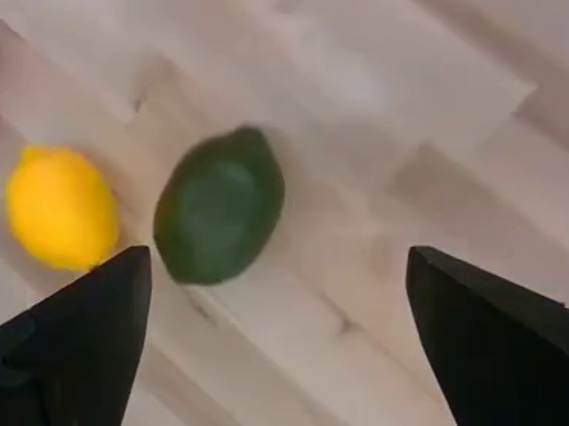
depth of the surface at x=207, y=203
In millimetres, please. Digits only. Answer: 203
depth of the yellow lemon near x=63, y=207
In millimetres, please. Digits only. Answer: 228
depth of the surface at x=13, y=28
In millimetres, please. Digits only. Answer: 264
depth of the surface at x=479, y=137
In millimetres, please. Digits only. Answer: 218
